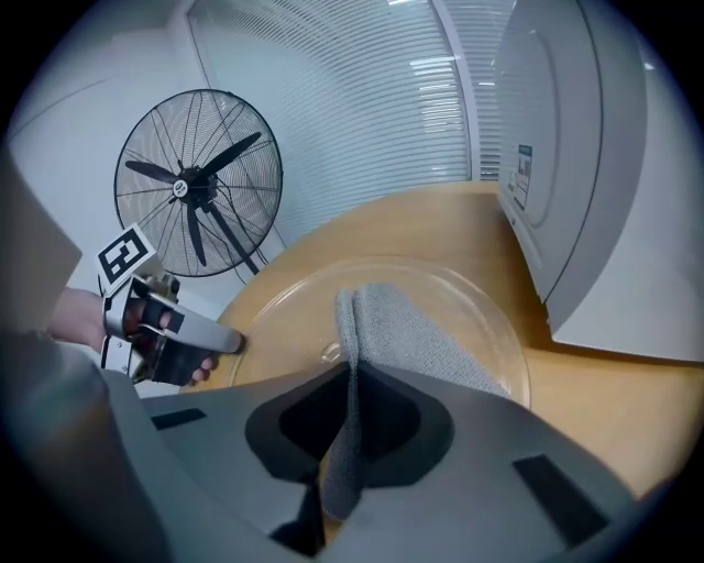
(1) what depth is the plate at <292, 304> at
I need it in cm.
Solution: 19.4 centimetres
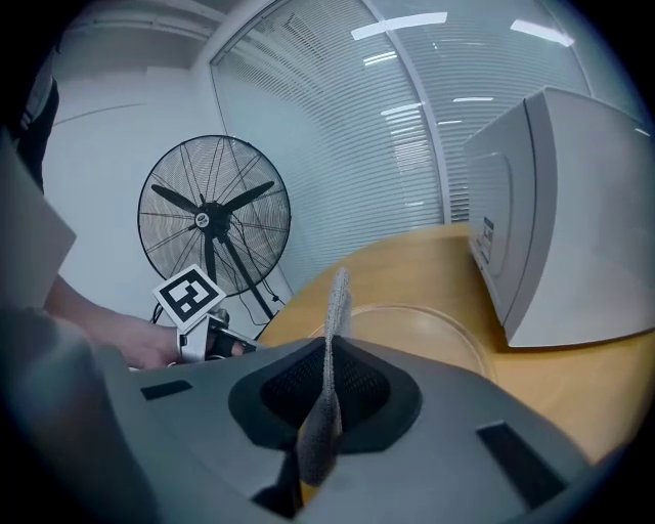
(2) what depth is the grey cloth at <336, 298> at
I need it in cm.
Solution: 12.6 centimetres
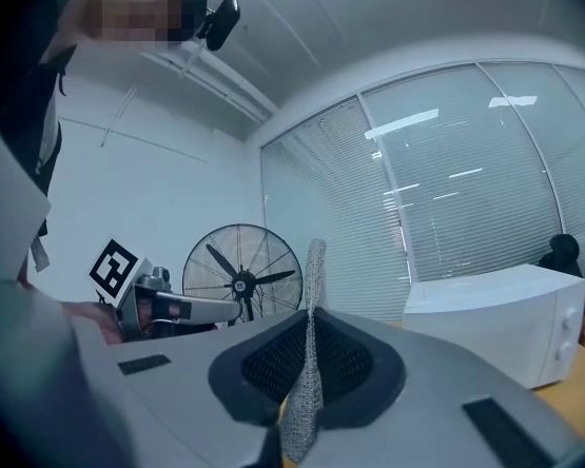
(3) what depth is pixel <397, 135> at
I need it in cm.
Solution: 82.1 centimetres
